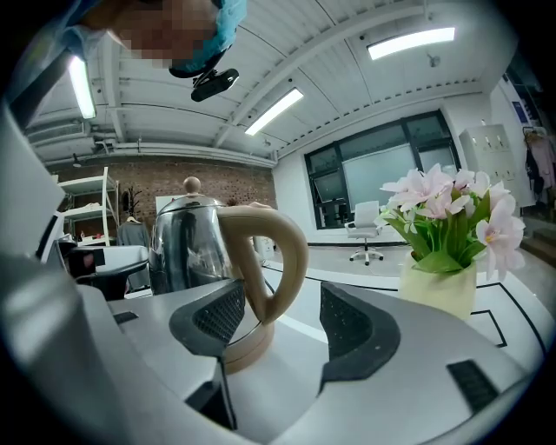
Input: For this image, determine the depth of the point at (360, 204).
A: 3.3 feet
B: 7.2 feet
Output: B
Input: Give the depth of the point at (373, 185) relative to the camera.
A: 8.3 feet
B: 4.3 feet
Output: A
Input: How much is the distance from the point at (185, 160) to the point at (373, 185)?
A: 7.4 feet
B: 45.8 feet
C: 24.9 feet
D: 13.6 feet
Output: D
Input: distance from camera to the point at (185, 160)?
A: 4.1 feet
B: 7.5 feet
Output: B
